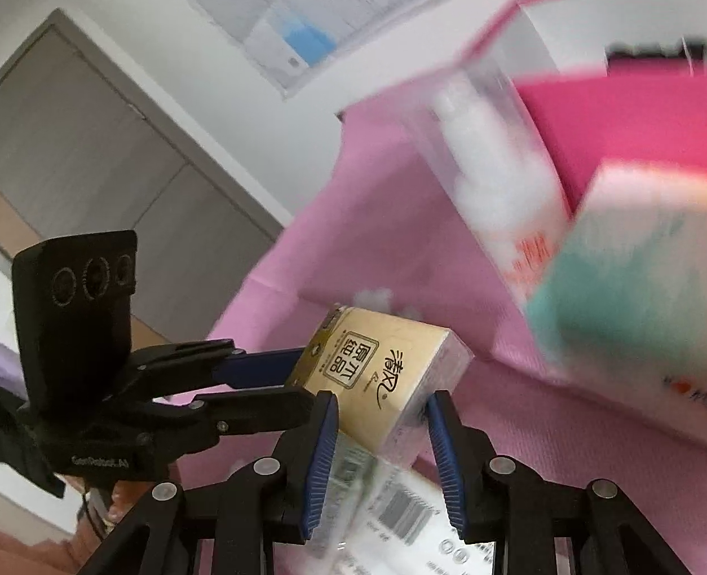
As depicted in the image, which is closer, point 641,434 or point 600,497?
point 600,497

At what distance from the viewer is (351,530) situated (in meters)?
0.123

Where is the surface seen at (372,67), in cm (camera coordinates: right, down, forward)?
(1.9, -30.2, 40.9)

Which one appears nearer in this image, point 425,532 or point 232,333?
point 425,532

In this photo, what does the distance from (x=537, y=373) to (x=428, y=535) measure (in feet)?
0.253

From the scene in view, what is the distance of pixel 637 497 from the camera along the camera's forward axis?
6.7 cm

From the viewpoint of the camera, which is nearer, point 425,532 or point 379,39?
point 425,532

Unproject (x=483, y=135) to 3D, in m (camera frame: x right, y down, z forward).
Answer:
(0.039, -0.048, 0.095)

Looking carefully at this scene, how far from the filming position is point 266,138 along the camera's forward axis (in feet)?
2.769

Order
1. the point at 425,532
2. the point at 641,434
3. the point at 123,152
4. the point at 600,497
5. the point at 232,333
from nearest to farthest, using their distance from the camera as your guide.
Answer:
the point at 600,497 → the point at 641,434 → the point at 425,532 → the point at 232,333 → the point at 123,152

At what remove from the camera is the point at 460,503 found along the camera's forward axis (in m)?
0.064

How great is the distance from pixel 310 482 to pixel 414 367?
0.057 m

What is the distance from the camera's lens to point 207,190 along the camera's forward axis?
1.167 meters

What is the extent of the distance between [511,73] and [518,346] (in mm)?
172

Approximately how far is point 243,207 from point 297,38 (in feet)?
2.900

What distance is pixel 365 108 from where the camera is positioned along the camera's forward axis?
446mm

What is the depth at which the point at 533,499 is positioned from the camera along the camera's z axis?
0.057 m

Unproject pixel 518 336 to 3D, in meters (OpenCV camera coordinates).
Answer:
(0.071, 0.020, 0.137)

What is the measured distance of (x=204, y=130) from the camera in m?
1.102

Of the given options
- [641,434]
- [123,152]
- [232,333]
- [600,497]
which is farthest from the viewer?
[123,152]

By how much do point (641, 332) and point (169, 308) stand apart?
4.324 ft

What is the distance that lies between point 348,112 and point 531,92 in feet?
1.405

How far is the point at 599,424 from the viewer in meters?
0.092
